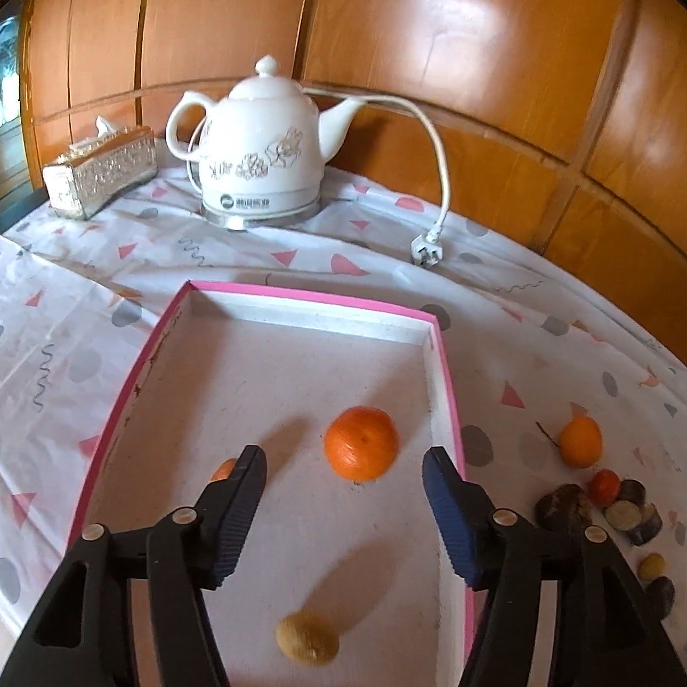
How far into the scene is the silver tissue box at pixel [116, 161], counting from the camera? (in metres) 0.32 metres
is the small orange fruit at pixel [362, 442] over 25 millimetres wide yes
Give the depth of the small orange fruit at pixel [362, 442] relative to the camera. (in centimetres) 15 centimetres
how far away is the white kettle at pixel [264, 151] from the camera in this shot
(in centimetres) 27 centimetres
